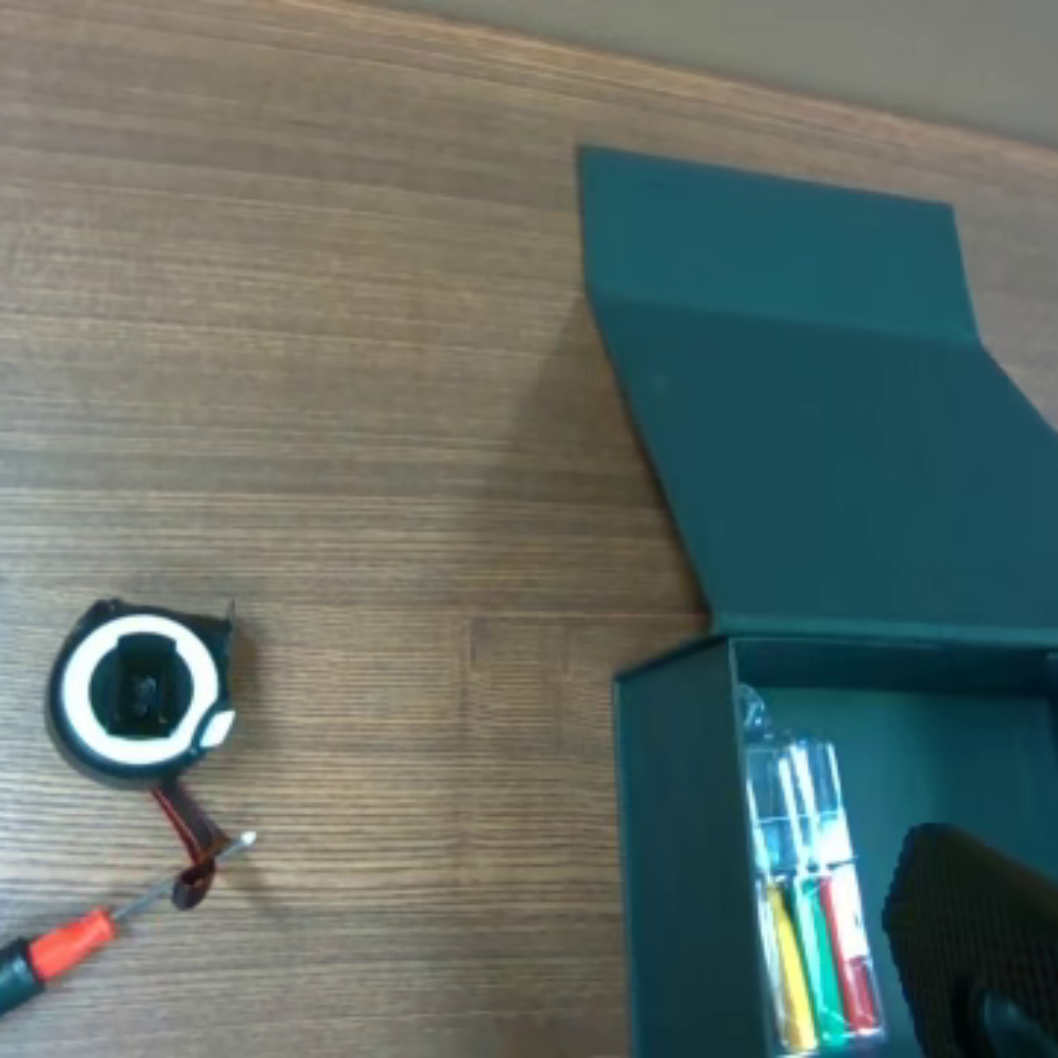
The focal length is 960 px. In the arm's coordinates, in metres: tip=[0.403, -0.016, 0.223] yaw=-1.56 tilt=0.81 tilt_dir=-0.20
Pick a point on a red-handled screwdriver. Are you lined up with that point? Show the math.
Red-handled screwdriver: at (36, 959)
Going straight down, the gripper lands at: (285, 858)
Offset right in the picture ≈ -0.072 m
Offset up in the picture ≈ -0.029 m
Picture right, in the arm's axes = (cos(yaw), sin(yaw)) = (cos(-1.56), sin(-1.56)) = (0.011, -1.000)
Picture up, in the arm's axes = (-sin(yaw), cos(yaw)) = (1.000, 0.011)
Move = offset right × picture right + offset up × picture up = -0.072 × (0.011, -1.000) + (-0.029) × (1.000, 0.011) = (-0.030, 0.072) m
Target = tip + move = (0.403, -0.016) + (-0.030, 0.072) = (0.373, 0.056) m
Length of the move = √((-0.030)² + 0.072²) = 0.078 m
Lined up (within 0.02 m)? 0.078 ≥ 0.02, so no
